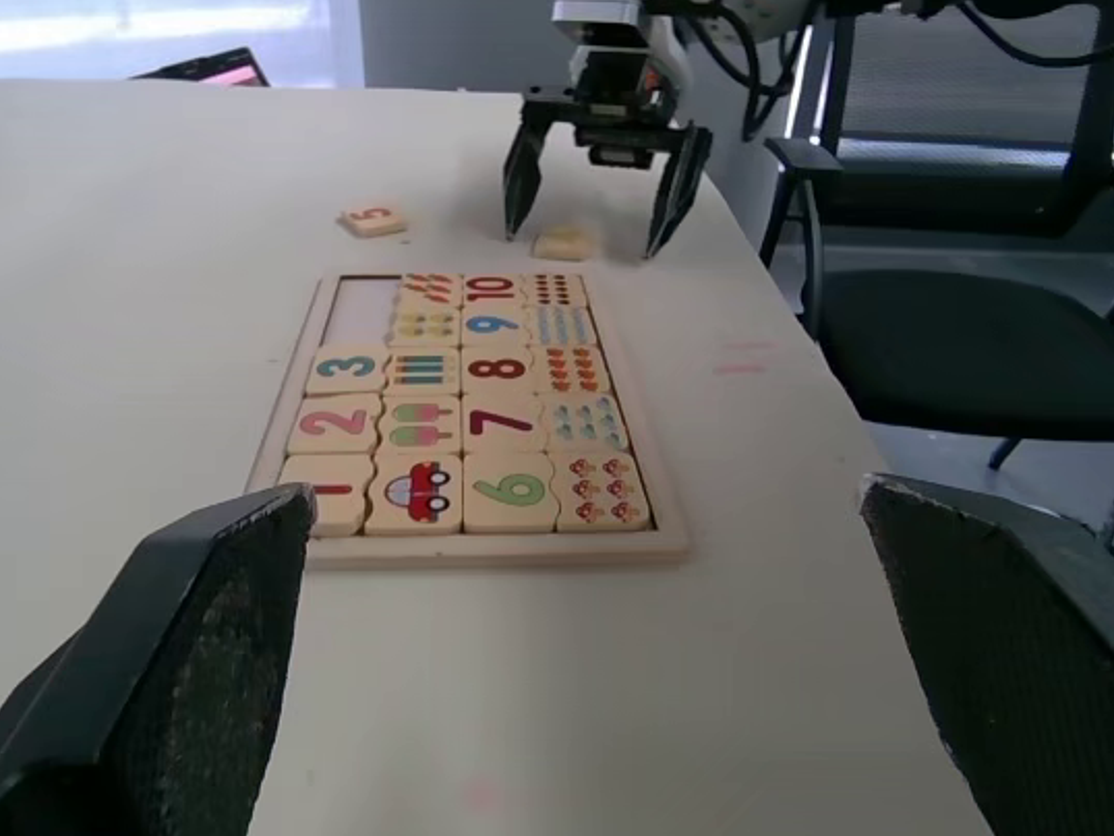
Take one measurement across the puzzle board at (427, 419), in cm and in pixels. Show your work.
Actual size ≈ 13.0 cm
Edge pixels: (270, 423), (643, 415)
Size in the image = √((643 − 270)² + (423 − 415)²) = 373 px
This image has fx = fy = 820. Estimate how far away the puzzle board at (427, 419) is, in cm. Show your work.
Depth = focal length × actual size / size in the image = 820 × 13.0 / 373 = 28.6 cm
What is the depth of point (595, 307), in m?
0.366
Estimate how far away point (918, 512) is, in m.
0.089
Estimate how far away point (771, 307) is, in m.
0.377
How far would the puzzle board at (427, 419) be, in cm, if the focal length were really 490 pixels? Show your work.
Depth = focal length × actual size / size in the image = 490 × 13.0 / 373 = 17.1 cm
